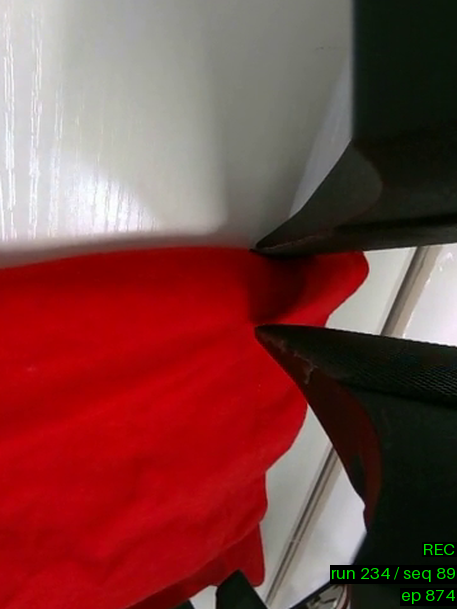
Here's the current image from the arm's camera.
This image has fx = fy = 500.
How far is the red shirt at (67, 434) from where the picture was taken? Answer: 13.4 centimetres
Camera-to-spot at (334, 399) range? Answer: 9.0 centimetres
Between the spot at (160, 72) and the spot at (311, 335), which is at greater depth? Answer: the spot at (311, 335)
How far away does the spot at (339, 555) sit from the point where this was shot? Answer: 37.3 centimetres
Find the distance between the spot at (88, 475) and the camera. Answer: 14.8 centimetres
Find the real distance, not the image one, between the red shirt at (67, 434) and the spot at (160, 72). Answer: 9.5 centimetres
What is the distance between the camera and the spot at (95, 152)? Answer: 10.0 centimetres
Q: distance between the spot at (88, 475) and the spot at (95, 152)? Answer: 9.5 centimetres
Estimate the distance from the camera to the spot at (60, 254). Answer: 11.0 centimetres
